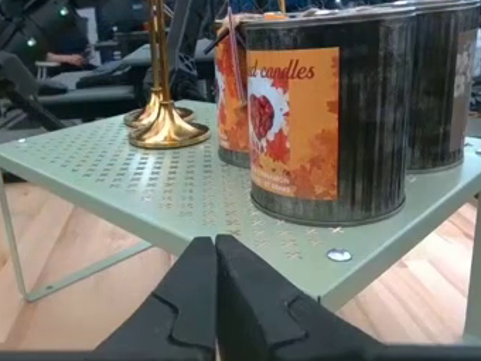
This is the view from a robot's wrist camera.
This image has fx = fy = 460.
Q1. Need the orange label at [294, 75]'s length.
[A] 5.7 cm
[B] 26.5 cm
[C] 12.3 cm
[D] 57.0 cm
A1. A

